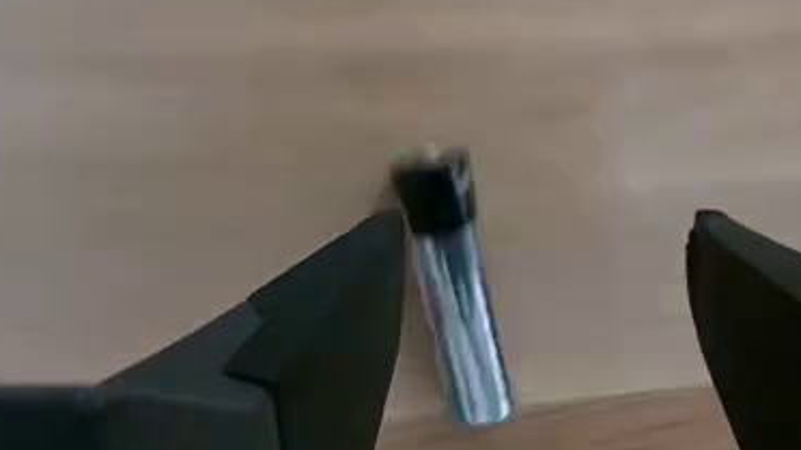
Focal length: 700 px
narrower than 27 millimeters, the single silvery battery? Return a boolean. True
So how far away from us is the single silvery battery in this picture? 135 millimeters.
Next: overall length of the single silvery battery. 56 millimeters.
